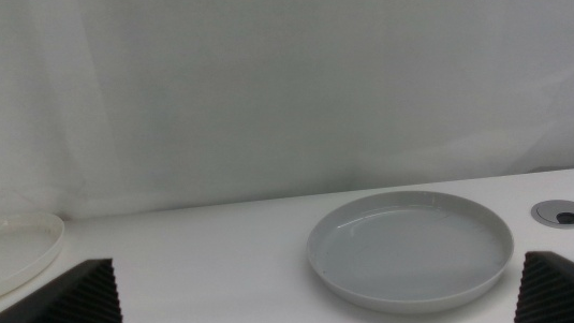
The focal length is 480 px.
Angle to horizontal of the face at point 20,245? about 2 degrees
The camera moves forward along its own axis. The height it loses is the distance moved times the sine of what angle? about 21 degrees
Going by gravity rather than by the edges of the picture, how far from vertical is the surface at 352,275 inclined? about 89 degrees
